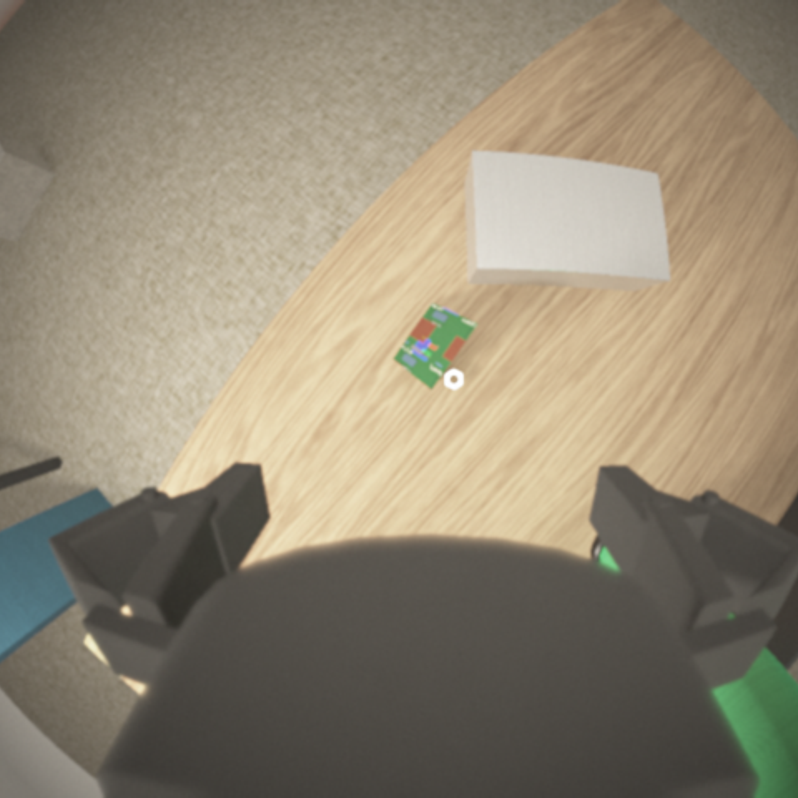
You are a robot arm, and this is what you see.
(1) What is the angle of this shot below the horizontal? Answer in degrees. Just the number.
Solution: 83
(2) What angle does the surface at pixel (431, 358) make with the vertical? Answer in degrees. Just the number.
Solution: 37
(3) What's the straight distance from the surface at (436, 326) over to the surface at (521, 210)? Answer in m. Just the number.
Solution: 0.16
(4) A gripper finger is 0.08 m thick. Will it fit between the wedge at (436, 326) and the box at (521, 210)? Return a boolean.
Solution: false
